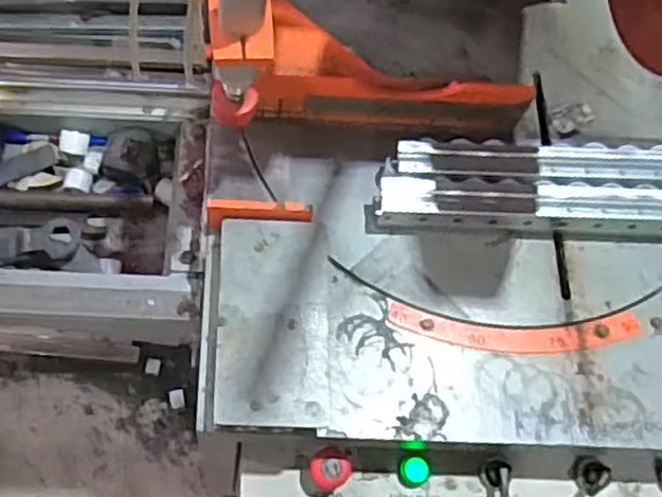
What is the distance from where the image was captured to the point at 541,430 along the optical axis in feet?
2.375

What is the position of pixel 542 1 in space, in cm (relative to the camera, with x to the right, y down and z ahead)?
(25.9, -30.8, 95.6)

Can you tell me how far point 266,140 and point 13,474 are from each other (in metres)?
0.847

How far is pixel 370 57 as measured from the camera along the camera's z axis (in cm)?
88.7

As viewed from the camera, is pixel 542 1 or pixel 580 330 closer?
pixel 580 330

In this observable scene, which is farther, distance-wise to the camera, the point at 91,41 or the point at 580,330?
the point at 91,41

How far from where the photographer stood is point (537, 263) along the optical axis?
79.6cm

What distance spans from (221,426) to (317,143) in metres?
0.329

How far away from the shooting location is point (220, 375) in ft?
2.200

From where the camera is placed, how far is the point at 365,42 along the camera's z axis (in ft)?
2.941

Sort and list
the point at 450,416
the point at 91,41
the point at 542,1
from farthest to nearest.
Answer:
the point at 91,41, the point at 542,1, the point at 450,416

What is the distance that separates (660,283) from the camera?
0.803m

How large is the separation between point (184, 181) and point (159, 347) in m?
0.604

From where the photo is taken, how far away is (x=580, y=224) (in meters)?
0.785

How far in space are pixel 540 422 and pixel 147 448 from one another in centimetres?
82.0

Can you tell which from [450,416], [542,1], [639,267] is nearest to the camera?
[450,416]

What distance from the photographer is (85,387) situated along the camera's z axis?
4.441 ft

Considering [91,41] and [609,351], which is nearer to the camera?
[609,351]

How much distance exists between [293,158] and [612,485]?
1.552 ft

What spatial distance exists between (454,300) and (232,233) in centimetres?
23.4

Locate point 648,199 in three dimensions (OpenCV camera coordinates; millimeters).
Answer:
(317, -50, 794)

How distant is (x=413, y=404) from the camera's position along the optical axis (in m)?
0.717

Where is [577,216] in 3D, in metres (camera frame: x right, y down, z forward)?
(0.242, -0.032, 0.774)
